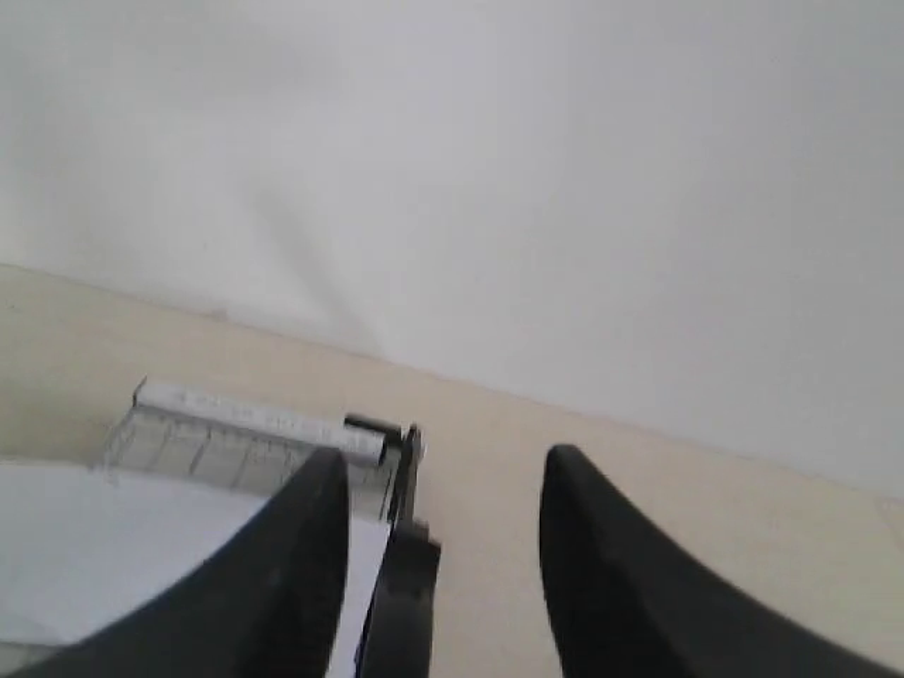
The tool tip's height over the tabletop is 28.4 cm.
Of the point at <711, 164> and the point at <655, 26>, the point at <655, 26> is higher.
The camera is 37.3 cm above the tabletop.
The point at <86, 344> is 0.0 cm above the tabletop.
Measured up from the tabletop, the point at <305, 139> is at 18.8 cm.
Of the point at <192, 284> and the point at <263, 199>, the point at <192, 284> is lower.
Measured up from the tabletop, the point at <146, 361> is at 0.0 cm.
